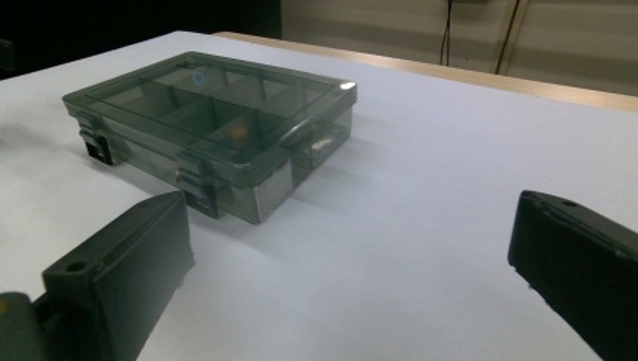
depth at the spot at 382,340	14.2 cm.
depth at the spot at 414,208	20.7 cm.
depth at the spot at 209,140	19.5 cm.
